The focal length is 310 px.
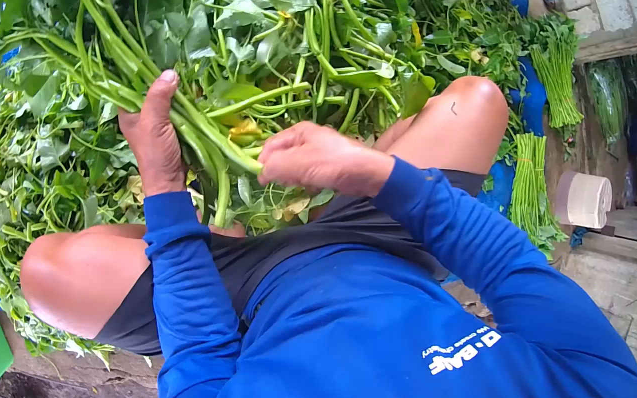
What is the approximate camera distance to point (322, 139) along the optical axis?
0.331m

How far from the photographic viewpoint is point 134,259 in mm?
339

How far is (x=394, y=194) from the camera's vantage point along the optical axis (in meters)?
0.337

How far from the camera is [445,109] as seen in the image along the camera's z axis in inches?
17.01

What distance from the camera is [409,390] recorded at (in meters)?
0.183

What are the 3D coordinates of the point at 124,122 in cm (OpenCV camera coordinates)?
(-23.1, -9.0, 30.6)

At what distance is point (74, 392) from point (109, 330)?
1182 millimetres

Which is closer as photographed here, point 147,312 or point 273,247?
point 147,312

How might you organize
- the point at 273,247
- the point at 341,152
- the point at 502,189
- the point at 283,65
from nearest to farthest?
the point at 341,152 < the point at 273,247 < the point at 283,65 < the point at 502,189

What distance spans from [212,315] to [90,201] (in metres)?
0.381

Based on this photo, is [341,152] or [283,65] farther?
[283,65]

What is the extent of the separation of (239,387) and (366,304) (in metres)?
0.149

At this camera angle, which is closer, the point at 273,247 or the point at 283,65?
the point at 273,247

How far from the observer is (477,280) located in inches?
12.95

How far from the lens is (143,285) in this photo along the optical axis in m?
0.330

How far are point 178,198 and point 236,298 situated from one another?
0.521 feet

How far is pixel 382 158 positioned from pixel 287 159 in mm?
103

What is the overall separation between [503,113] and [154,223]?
0.522 m

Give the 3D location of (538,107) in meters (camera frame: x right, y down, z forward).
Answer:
(0.906, -0.357, 0.980)

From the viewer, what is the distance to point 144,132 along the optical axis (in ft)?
0.964

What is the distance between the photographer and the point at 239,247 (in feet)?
1.476

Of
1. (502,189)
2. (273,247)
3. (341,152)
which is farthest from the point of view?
(502,189)

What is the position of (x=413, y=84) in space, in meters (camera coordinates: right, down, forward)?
(0.146, -0.171, 0.428)
